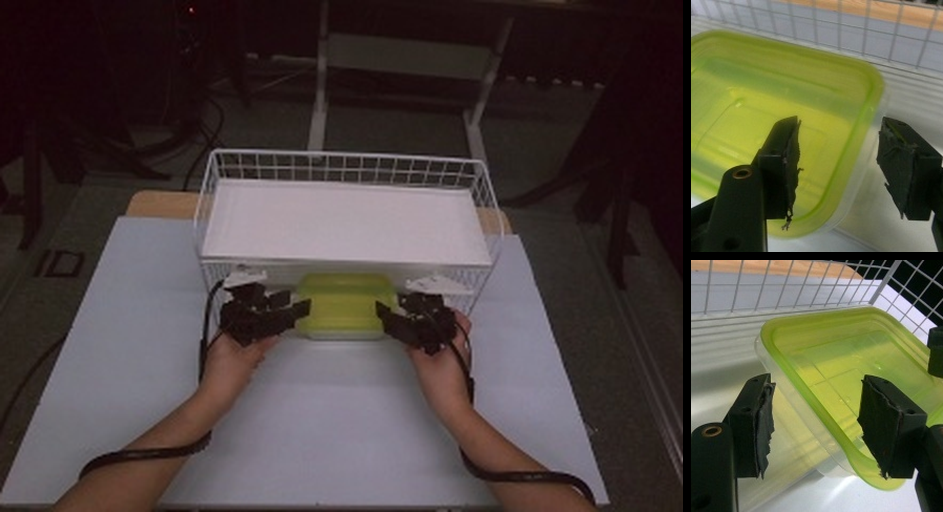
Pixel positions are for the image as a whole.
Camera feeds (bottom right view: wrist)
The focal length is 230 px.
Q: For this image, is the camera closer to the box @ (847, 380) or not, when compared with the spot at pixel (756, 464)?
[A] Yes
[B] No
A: [B] No
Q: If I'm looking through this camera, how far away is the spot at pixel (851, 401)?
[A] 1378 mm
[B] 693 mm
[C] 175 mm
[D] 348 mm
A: [C] 175 mm
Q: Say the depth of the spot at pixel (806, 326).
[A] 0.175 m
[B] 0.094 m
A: [A] 0.175 m
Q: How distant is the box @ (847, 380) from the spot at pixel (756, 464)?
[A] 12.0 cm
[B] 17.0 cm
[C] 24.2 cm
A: [A] 12.0 cm
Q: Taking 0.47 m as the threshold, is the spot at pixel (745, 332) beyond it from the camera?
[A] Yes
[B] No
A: [B] No
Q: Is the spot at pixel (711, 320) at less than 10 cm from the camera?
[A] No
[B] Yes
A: [A] No
